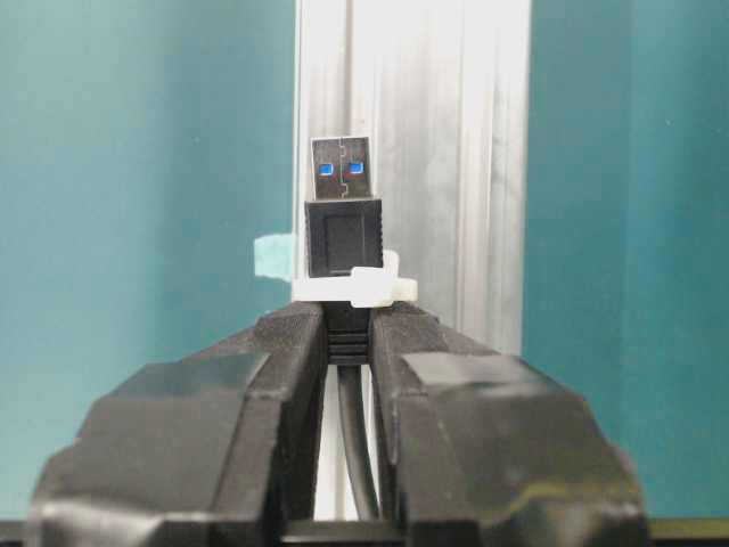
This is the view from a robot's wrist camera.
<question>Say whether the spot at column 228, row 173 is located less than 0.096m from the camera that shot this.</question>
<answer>No.</answer>
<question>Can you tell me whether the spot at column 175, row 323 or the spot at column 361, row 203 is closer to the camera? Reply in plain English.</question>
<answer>the spot at column 361, row 203</answer>
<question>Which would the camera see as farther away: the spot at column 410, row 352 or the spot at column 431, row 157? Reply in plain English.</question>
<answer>The spot at column 431, row 157 is the more distant one.</answer>
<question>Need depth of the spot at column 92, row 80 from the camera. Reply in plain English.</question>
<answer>0.200m or so.</answer>
